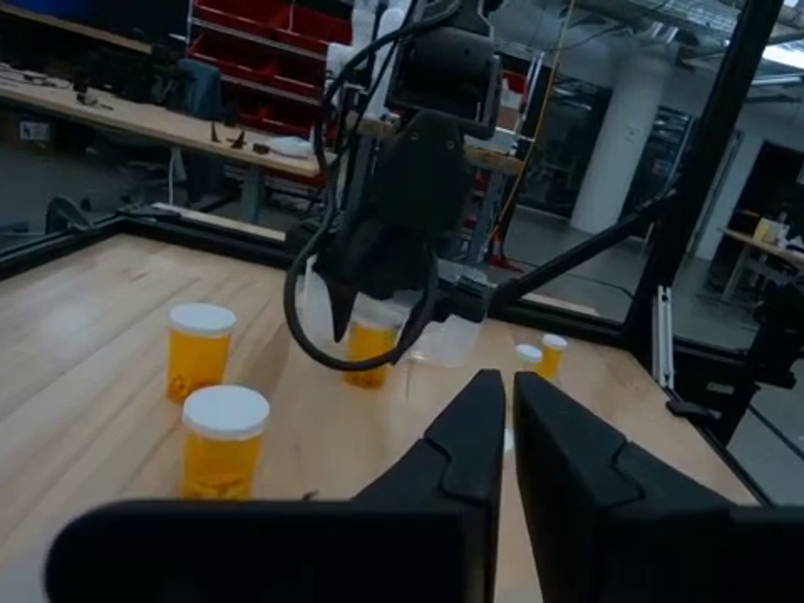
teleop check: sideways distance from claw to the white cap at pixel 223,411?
left 14cm

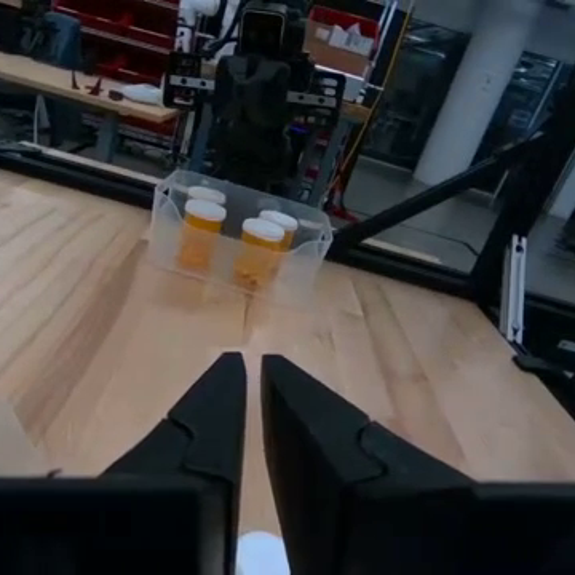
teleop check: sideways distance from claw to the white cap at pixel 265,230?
right 5cm

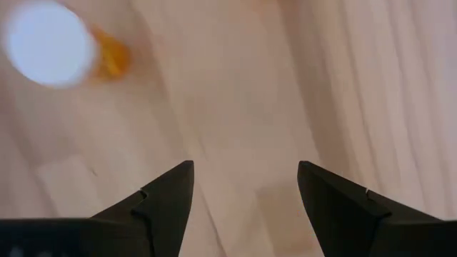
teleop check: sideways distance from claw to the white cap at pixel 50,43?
left 11cm

